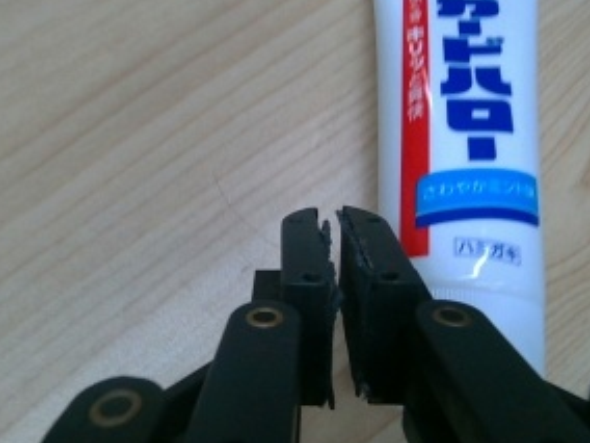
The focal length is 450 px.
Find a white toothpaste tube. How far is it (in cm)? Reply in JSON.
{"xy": [456, 17], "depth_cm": 13.9}
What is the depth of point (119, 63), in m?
0.162
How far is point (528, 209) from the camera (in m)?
0.107
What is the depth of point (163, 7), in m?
0.169
